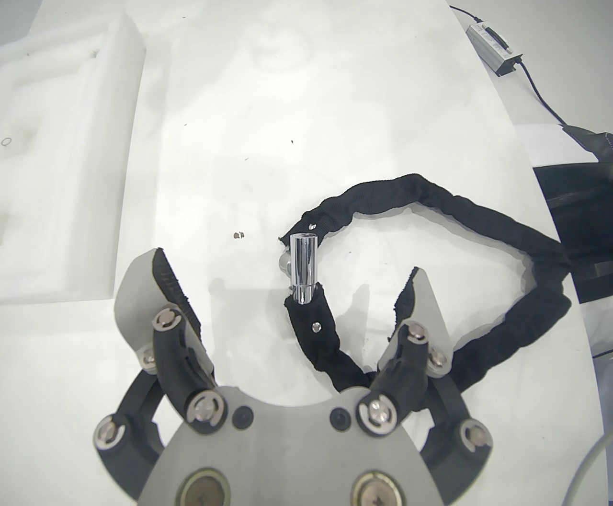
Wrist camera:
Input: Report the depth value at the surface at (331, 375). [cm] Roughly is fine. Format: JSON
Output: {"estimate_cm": 16}
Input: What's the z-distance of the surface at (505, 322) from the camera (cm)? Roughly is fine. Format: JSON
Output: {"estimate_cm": 17}
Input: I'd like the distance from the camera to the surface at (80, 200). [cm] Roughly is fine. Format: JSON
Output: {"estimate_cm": 17}
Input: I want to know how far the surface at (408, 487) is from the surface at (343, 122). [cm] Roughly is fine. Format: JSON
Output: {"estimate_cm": 26}
